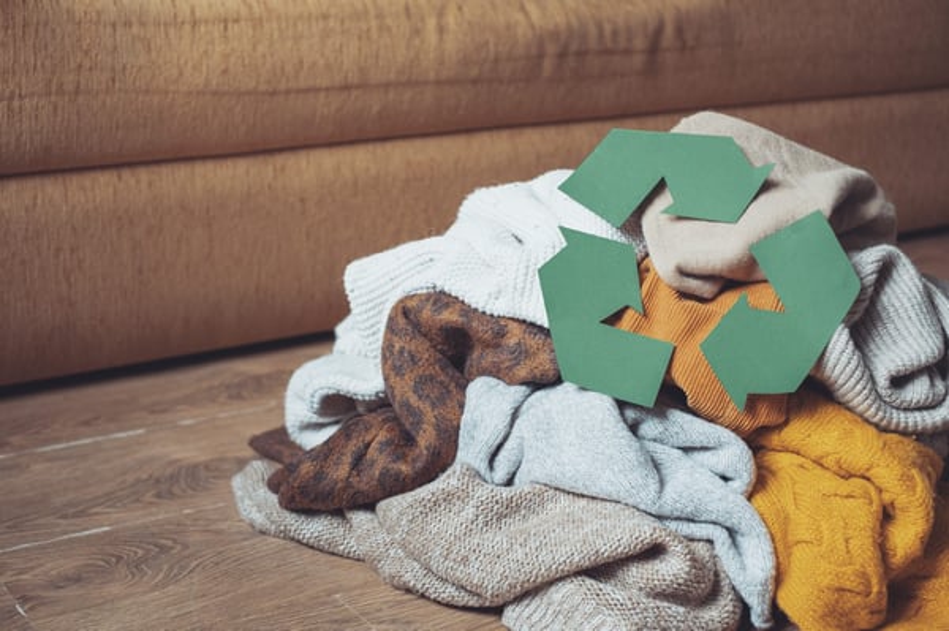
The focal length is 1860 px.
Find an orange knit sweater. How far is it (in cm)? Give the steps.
Location: (688, 353)
Edge pixels: (639, 264), (761, 426)
Apparent size = √((761 − 639)² + (426 − 264)²) = 203 px
Physical size ≈ 18.1 cm
Distance from the camera = focal length × physical size ÷ apparent size = 1860 × 18.1 ÷ 203 = 165.8 cm
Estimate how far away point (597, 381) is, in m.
1.674
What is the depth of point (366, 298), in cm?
186.8
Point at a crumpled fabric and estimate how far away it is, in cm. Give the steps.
Location: (415, 404)
Edge pixels: (288, 508), (510, 318)
Apparent size = √((510 − 288)² + (508 − 318)²) = 292 px
Physical size ≈ 27.8 cm
Distance from the camera = focal length × physical size ÷ apparent size = 1860 × 27.8 ÷ 292 = 177.1 cm
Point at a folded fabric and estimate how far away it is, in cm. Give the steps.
Location: (453, 269)
Edge pixels: (285, 405), (567, 196)
Apparent size = √((567 − 285)² + (405 − 196)²) = 351 px
Physical size ≈ 34.8 cm
Distance from the camera = focal length × physical size ÷ apparent size = 1860 × 34.8 ÷ 351 = 184.4 cm
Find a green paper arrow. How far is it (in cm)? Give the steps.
Location: (672, 163)
Edge pixels: (563, 181), (766, 176)
Apparent size = √((766 − 563)² + (181 − 176)²) = 203 px
Physical size ≈ 18.9 cm
Distance from the camera = focal length × physical size ÷ apparent size = 1860 × 18.9 ÷ 203 = 173.2 cm
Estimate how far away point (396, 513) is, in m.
1.694
